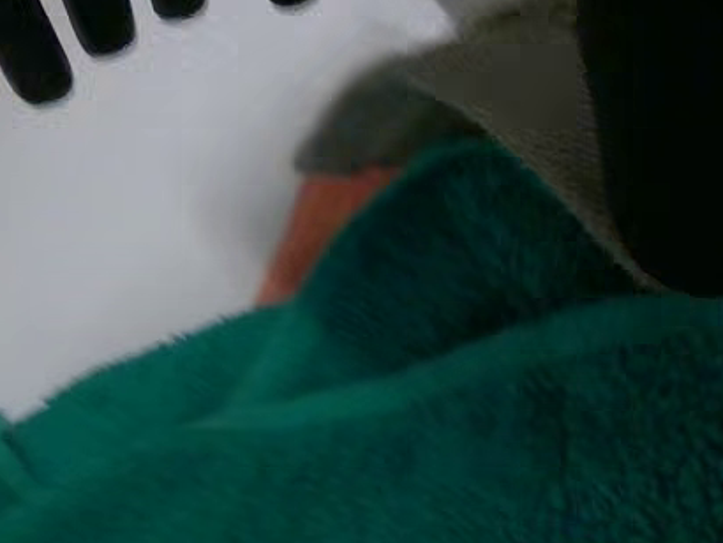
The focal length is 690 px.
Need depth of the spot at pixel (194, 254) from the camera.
The camera is 26.3 cm from the spot at pixel (194, 254).
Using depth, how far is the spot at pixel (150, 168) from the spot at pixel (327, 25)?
I get 10.6 cm.
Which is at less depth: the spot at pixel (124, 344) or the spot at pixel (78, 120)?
The closer one is the spot at pixel (124, 344).
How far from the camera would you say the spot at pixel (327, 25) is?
That's 27.1 cm.
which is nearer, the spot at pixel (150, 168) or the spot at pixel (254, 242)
That's the spot at pixel (254, 242).
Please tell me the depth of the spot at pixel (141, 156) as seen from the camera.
Around 32.1 cm.
